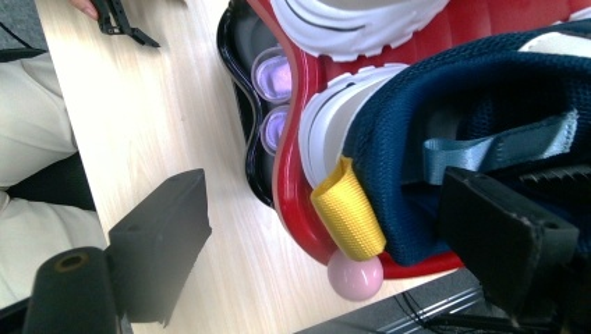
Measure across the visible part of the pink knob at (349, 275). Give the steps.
True size ≈ 3.0 cm
Edges: (328, 271), (383, 283)
Size in the image = sqrt((383 - 328)^2 + (283 - 271)^2) = 56 px
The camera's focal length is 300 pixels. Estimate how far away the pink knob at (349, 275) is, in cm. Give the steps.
Depth = focal length * true size / size in the image = 300 * 3.0 / 56 = 16.1 cm
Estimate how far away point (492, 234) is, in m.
0.073
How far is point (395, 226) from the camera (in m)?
0.100
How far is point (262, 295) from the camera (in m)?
0.506
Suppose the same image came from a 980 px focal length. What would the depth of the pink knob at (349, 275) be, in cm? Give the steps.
Depth = focal length * true size / size in the image = 980 * 3.0 / 56 = 52.5 cm
